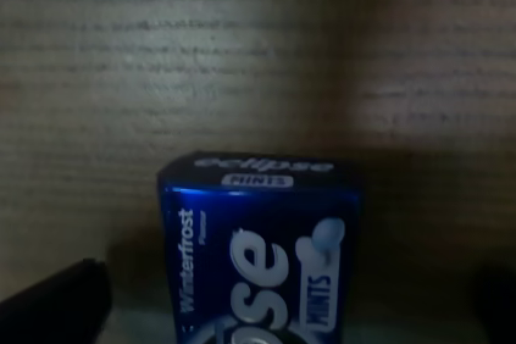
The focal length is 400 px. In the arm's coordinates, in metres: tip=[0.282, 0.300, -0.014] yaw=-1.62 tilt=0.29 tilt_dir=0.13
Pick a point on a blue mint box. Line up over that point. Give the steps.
Blue mint box: at (261, 242)
Spot straight below the gripper: (296, 264)
Gap right in the image ≈ -0.006 m
Gap up in the image ≈ 0.017 m
Image right, in the arm's axes = (cos(yaw), sin(yaw)) = (cos(-1.62), sin(-1.62)) = (-0.049, -0.999)
Image up, in the arm's axes = (-sin(yaw), cos(yaw)) = (0.999, -0.049)
Move = gap right × image right + gap up × image up = -0.006 × (-0.049, -0.999) + 0.017 × (0.999, -0.049) = (0.017, 0.005) m
Goal = tip + move = (0.282, 0.300) + (0.017, 0.005) = (0.299, 0.305) m
Distance to move = √(0.017² + 0.005²) = 0.018 m
Lined up before moving (within 0.02 m)? 0.018 < 0.02, so yes
